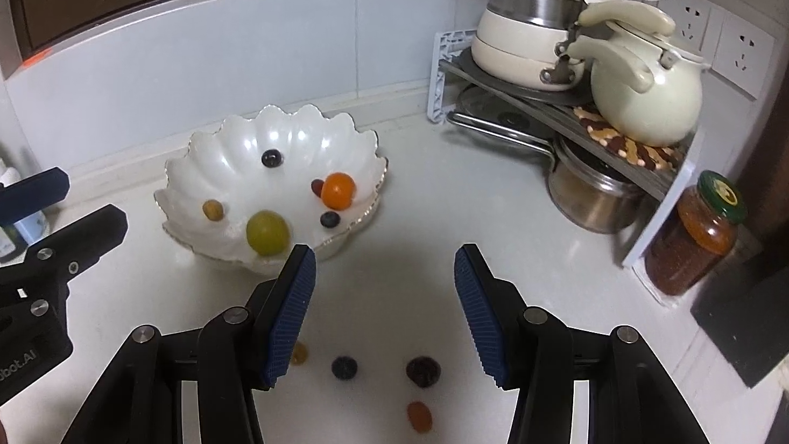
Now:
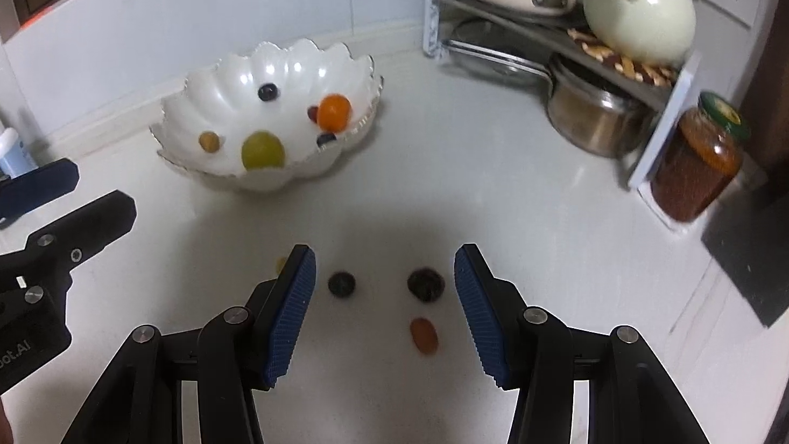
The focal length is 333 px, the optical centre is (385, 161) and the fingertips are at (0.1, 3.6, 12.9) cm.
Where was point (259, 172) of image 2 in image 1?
[266, 262]
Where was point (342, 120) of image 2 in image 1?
[346, 200]
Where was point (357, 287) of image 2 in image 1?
[358, 371]
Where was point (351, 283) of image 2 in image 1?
[353, 367]
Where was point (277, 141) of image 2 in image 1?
[282, 222]
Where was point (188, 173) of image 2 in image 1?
[193, 252]
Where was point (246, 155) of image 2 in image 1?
[251, 234]
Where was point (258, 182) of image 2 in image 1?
[264, 269]
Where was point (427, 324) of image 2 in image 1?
[423, 408]
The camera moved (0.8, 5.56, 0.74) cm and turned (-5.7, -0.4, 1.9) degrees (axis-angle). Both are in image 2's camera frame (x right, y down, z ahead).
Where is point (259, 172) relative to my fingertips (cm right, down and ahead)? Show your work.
Same point in image 1: (266, 262)
Lens distortion: too large to triangulate
Depth ≈ 26.6 cm
Right of the camera ≈ -10.6 cm
Down from the camera ≈ 0.9 cm
From the fingertips = (right, down, depth) - fingertips = (-10.6, 0.9, 26.6) - (0.1, 3.6, 12.9) = (-10.7, -2.7, 13.7) cm
Would closing now pinch that exact spot? no
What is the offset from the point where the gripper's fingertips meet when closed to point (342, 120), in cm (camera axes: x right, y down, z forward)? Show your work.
Same point in image 1: (346, 200)
Lens distortion: small
Corrected for the turn = (346, 200) rotated by (5.7, 0.4, -1.9) degrees = (349, 168)
Shift in y = 168 - 120 = 48 px
Pixels from centre = 168 - 161 = 7 px
Depth = (focal length * move down - pixels from centre * move ahead) / shift = (333 * 5.56 - 7 * 0.74) / 48 = (1851.48 - 5.18) / 48 = 1846.3 / 48 = 38.5 cm
Right of the camera ≈ -5.1 cm
Down from the camera ≈ -4.8 cm
From the fingertips = (right, down, depth) - fingertips = (-5.1, -4.8, 38.5) - (0.1, 3.6, 12.9) = (-5.2, -8.4, 25.6) cm
Would closing now pinch that exact spot? no
